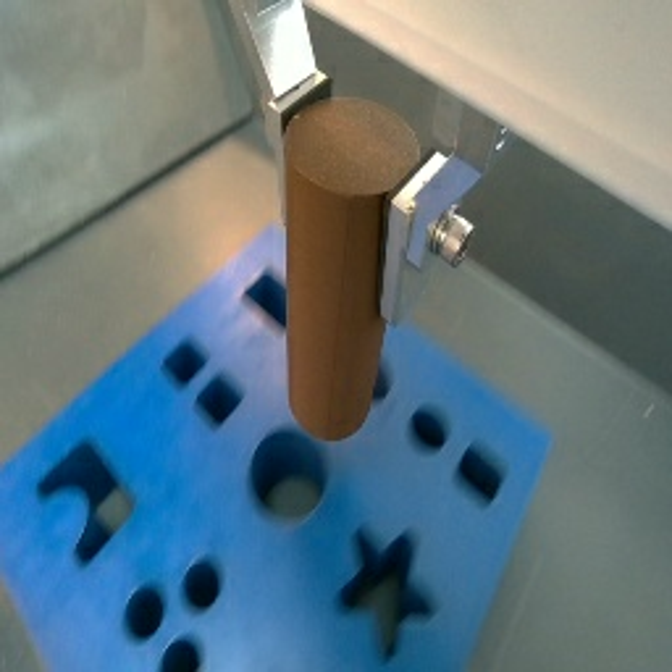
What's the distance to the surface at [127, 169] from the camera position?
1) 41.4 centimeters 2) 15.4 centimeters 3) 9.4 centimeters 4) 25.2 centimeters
1
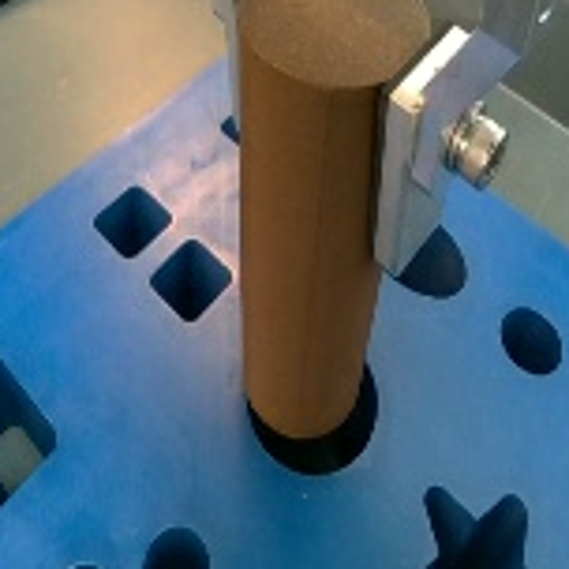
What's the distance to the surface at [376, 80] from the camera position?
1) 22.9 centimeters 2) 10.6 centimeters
2
